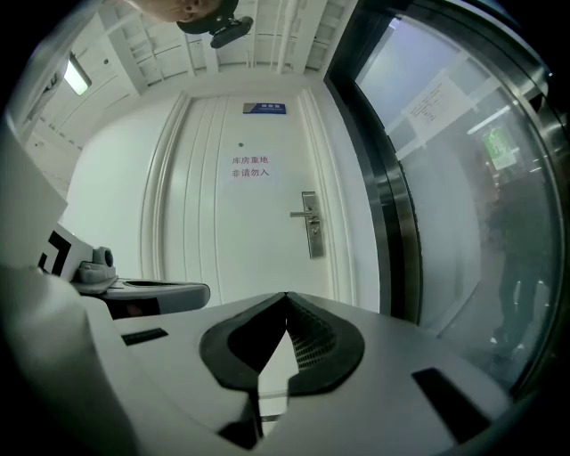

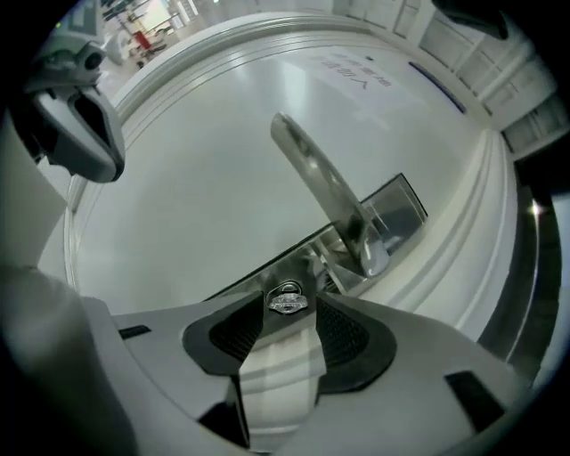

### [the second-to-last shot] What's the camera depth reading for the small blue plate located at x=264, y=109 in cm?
The small blue plate located at x=264, y=109 appears at a camera distance of 71.9 cm.

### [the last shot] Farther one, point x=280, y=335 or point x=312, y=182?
Checking point x=280, y=335 against point x=312, y=182, the farther from the camera turns out to be point x=280, y=335.

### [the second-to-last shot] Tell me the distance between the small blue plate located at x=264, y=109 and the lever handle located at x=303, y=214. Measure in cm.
The straight-line distance between the small blue plate located at x=264, y=109 and the lever handle located at x=303, y=214 is 77.3 cm.

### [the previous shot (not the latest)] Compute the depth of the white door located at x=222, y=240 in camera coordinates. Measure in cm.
The depth of the white door located at x=222, y=240 is 57.8 cm.

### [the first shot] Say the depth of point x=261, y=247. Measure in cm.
From the lens, point x=261, y=247 is about 60.1 cm away.

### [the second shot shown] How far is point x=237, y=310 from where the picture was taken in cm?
The distance between the camera and point x=237, y=310 comes out to 6.8 cm.

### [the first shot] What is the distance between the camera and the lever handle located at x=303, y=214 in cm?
The lever handle located at x=303, y=214 has a depth from the camera of 58.4 cm.

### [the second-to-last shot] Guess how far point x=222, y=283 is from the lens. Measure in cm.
The distance from the camera to point x=222, y=283 is 54.9 cm.

